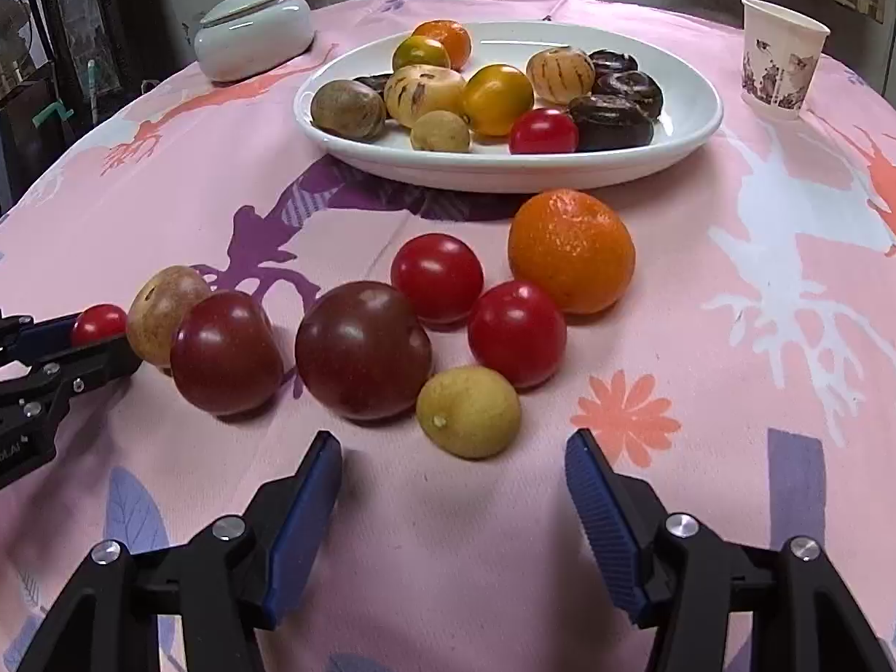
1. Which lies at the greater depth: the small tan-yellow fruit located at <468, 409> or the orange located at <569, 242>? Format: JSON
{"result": "orange"}
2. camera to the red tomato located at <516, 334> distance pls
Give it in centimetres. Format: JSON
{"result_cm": 12.3}
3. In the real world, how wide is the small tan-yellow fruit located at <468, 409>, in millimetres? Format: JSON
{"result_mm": 27}
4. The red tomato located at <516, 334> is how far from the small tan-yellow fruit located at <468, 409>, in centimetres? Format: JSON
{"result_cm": 2.6}
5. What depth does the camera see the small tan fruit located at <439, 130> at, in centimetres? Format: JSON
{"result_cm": 19.0}
